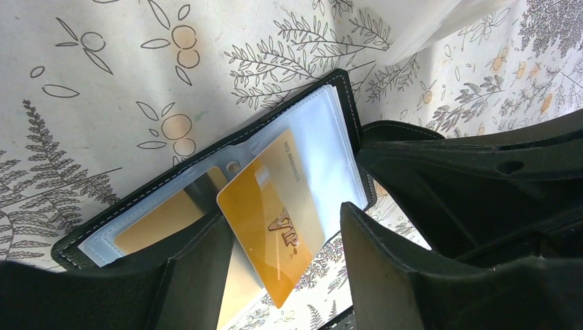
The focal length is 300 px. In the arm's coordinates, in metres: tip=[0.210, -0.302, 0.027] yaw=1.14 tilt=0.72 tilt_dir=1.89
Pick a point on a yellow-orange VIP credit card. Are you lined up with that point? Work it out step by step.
Yellow-orange VIP credit card: pixel (275, 206)
Where the gripper would land if lowered straight down: (285, 202)
Gap right in the image: about -0.007 m
Gap up in the image: about 0.000 m
Image right, in the arm's axes = (cos(yaw), sin(yaw)) = (cos(1.14), sin(1.14)) = (0.418, 0.909)
Image up, in the arm's axes = (-sin(yaw), cos(yaw)) = (-0.909, 0.418)
Move = gap right * image right + gap up * image up = -0.007 * (0.418, 0.909) + 0.000 * (-0.909, 0.418) = (-0.003, -0.006) m
New position = tip + move = (0.210, -0.302) + (-0.003, -0.006) = (0.207, -0.308) m
Length of the move = sqrt((-0.003)^2 + (-0.006)^2) = 0.007 m
Lined up (within 0.02 m)? 0.007 < 0.02, so yes
